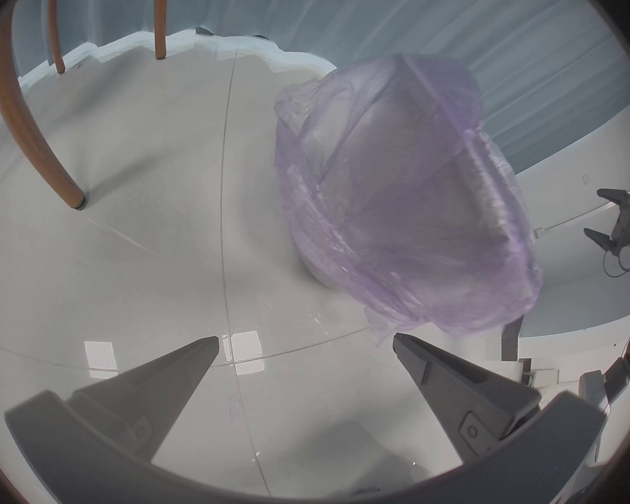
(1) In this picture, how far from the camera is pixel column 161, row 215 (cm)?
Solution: about 19.3cm
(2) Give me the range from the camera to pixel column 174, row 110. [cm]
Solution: about 22.1cm
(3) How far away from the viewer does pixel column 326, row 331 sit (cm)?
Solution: about 27.1cm
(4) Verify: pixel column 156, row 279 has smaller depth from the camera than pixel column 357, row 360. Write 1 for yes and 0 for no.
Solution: 1
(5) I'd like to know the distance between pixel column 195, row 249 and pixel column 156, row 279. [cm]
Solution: about 6.2cm
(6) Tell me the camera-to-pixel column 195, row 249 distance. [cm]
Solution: about 20.8cm
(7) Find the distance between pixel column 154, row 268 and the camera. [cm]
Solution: about 17.7cm
